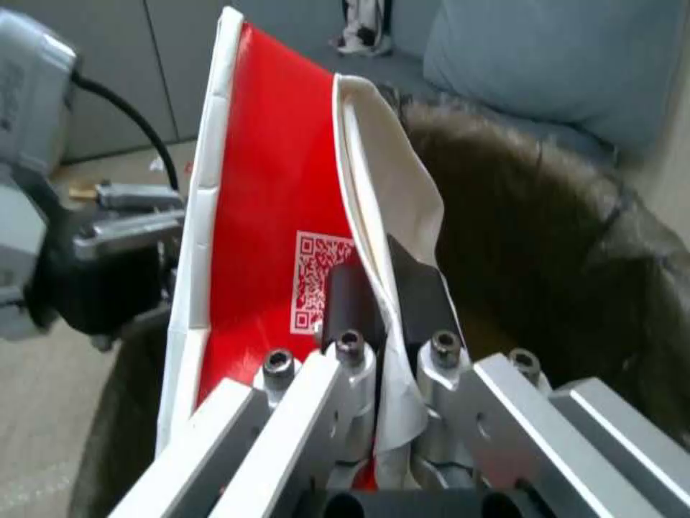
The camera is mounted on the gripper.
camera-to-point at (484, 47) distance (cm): 81.6
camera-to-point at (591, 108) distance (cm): 67.0
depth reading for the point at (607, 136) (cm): 68.3
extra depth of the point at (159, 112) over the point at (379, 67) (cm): 30.9
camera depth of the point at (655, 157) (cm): 70.2
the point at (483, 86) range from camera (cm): 82.8
